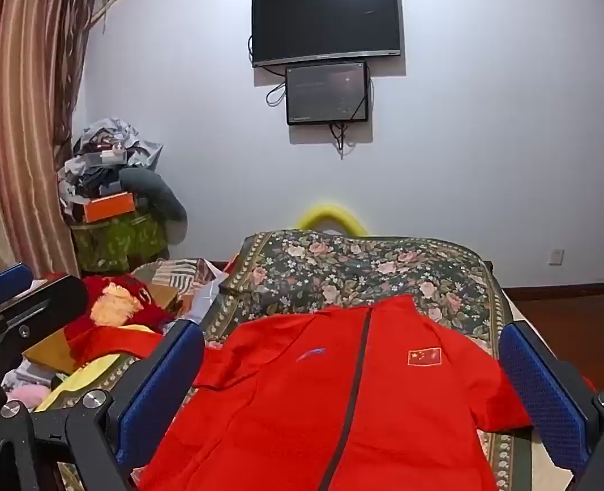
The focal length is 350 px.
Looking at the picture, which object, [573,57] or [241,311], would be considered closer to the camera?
[241,311]

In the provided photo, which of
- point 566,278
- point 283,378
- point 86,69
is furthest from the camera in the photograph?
point 86,69

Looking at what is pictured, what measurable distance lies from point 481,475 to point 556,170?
5.506 ft

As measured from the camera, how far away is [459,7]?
1.269m

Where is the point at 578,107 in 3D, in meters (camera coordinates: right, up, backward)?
(1.388, 0.700, -1.260)

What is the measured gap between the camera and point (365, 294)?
2.722ft

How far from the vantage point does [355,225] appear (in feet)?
5.738

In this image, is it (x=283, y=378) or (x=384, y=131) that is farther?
(x=384, y=131)

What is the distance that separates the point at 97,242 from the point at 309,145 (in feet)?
4.103

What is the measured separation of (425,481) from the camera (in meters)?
0.308

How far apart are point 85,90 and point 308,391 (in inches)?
97.06

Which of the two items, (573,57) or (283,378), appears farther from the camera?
(573,57)

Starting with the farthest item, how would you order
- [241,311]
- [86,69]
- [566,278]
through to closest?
[86,69] → [566,278] → [241,311]

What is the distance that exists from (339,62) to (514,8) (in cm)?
95.5

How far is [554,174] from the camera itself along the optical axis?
1417 mm

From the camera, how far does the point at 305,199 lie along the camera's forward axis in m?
1.803

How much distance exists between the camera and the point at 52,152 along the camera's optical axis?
1670mm

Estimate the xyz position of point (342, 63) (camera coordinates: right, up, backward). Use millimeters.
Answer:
(169, 835, -1447)

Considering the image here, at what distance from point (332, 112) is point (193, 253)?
46.89 inches

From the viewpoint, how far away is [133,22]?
1.705 metres

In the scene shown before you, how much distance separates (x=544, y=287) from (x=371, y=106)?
4.532ft

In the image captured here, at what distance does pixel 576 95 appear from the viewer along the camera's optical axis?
1242mm

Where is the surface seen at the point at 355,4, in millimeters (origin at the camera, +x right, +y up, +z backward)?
(216, 1122, -1334)
